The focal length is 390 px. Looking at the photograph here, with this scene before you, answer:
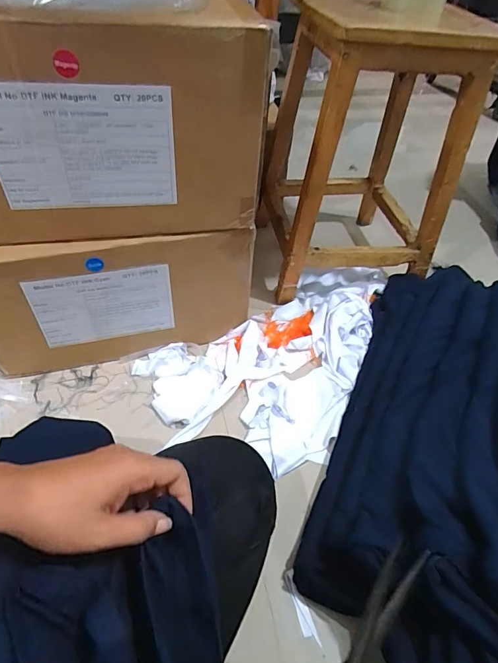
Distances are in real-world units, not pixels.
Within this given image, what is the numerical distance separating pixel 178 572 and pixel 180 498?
0.214 ft

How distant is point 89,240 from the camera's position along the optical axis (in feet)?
1.810

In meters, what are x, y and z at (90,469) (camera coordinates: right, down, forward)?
(-0.128, 0.111, 0.326)

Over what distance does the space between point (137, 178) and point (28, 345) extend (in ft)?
1.111

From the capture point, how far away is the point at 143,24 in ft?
1.229

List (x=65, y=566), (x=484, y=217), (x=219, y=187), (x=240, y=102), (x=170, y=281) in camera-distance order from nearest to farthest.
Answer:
(x=65, y=566), (x=240, y=102), (x=219, y=187), (x=170, y=281), (x=484, y=217)

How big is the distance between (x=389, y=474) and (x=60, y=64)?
607mm

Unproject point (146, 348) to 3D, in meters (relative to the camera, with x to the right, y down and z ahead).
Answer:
(-0.190, 0.031, 0.733)

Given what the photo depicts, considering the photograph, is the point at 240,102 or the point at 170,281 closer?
the point at 240,102

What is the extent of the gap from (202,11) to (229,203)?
220mm

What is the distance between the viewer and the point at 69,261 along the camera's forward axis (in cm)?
54.6

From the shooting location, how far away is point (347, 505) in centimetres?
52.3

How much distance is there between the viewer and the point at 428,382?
0.611 metres

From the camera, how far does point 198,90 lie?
432 millimetres

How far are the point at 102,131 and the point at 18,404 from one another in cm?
46.6

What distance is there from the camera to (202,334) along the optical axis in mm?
749

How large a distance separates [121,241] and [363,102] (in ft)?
5.462

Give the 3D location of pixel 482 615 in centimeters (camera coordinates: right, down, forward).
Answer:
(22.4, 27.2, 39.2)

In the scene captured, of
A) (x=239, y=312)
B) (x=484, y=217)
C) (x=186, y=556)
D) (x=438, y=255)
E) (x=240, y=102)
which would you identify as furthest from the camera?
(x=484, y=217)

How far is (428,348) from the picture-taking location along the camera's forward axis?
2.126 feet

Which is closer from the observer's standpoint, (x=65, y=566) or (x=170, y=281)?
(x=65, y=566)

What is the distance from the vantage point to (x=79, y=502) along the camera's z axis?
0.310m

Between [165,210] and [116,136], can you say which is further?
[165,210]
